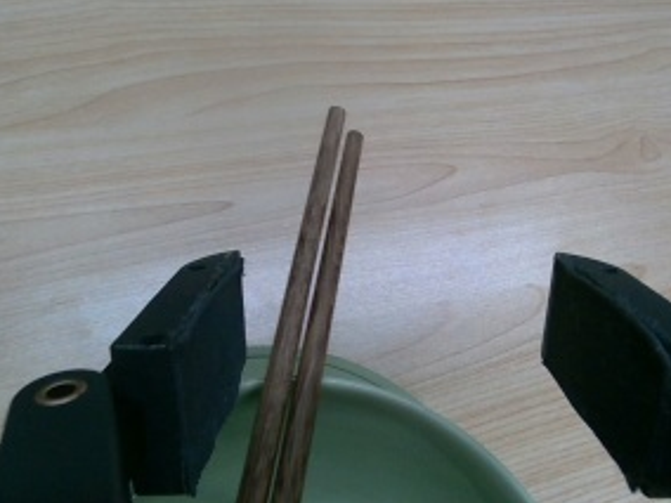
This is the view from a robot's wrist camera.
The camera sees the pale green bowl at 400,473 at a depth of 12.3 centimetres.
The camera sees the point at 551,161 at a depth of 23.7 centimetres.
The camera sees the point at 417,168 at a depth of 22.4 centimetres.
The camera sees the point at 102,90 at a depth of 21.9 centimetres.
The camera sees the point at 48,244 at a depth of 18.7 centimetres.
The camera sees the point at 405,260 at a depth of 20.4 centimetres.
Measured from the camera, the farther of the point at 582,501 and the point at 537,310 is the point at 537,310.
